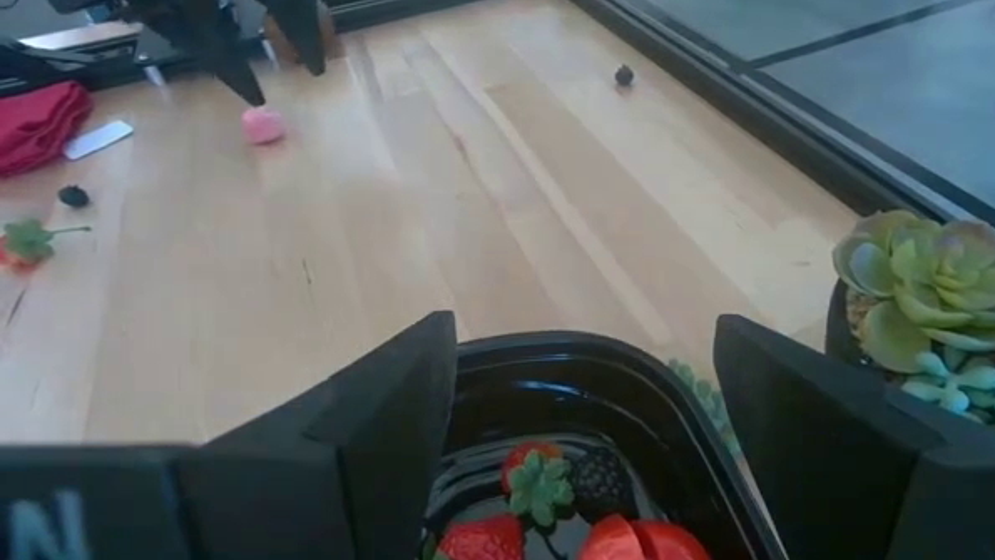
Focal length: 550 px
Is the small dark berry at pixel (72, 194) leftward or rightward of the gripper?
left
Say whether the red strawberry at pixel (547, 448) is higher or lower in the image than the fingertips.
lower
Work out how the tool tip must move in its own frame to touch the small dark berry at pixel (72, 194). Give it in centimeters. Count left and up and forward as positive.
+34.0, -3.5, +28.0
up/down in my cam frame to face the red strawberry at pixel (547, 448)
down
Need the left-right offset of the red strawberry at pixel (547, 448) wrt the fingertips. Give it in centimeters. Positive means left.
+0.5
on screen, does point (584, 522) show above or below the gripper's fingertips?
below
